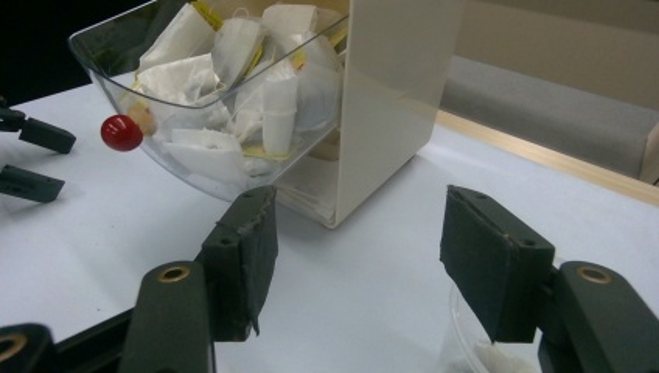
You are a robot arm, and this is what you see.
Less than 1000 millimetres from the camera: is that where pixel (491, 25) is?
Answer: No
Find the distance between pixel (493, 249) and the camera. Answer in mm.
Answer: In camera coordinates, pixel (493, 249) has a depth of 75 millimetres.
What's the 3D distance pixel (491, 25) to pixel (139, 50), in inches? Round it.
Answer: Pixel (491, 25) and pixel (139, 50) sit about 58 inches from each other.
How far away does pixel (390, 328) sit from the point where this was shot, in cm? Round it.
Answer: From the viewpoint of this photo, pixel (390, 328) is 22 centimetres away.
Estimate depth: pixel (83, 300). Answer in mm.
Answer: Pixel (83, 300) appears at a camera distance of 225 millimetres.
